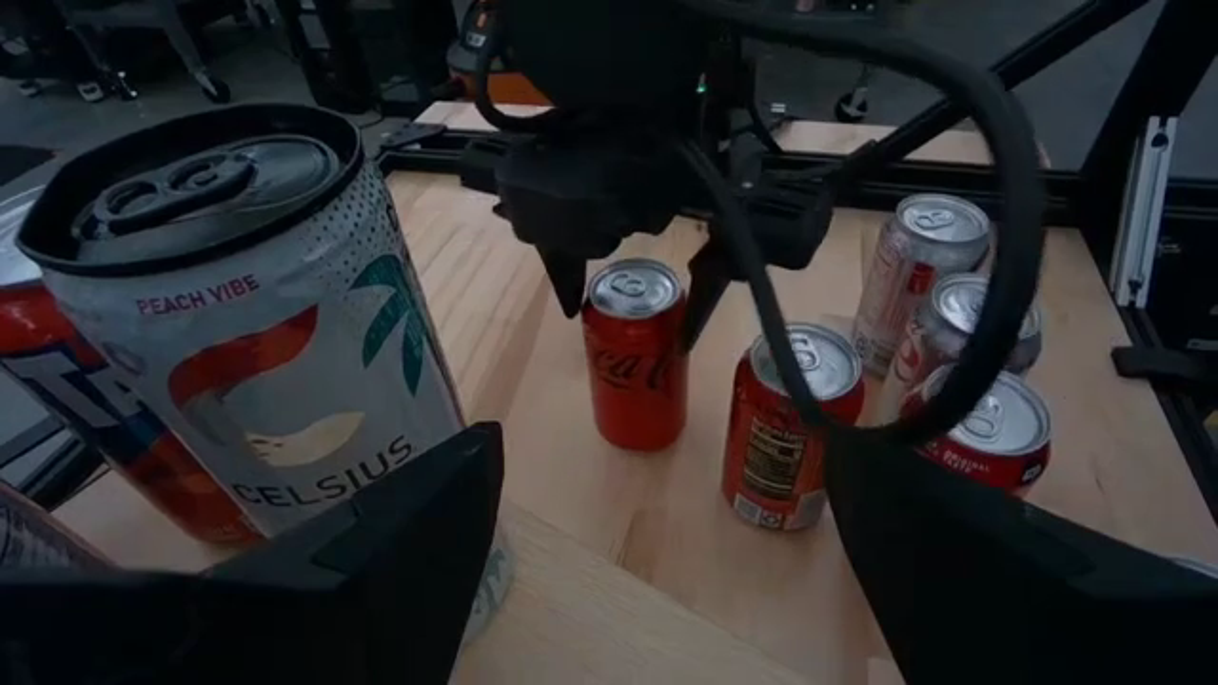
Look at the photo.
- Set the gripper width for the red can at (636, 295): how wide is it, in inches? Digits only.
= 2.1
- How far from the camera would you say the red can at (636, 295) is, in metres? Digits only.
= 0.346
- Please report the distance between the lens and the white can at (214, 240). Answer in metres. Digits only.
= 0.095
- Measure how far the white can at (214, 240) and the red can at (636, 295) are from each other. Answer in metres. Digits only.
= 0.263
